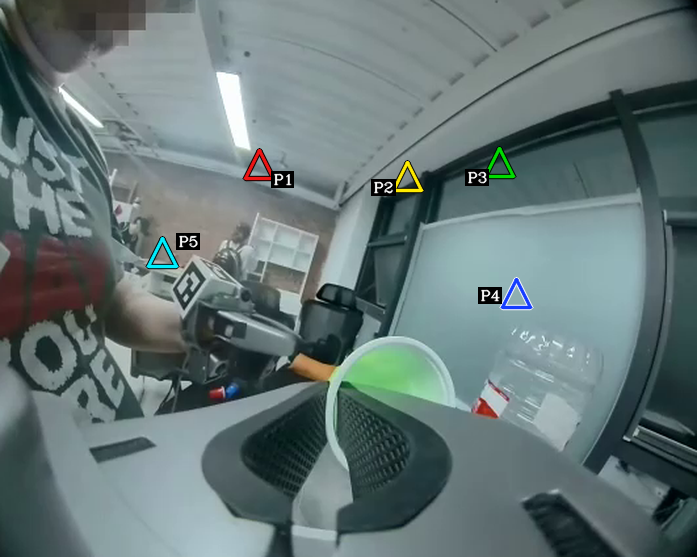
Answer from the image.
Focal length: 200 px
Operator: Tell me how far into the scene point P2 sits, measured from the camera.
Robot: 2.12m
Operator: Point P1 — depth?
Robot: 2.94m
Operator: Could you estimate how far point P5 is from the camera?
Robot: 2.59m
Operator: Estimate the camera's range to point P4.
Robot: 0.93m
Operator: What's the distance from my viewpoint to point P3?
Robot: 1.25m
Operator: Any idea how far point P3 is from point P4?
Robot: 1.07m
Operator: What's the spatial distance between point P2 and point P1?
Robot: 2.44m
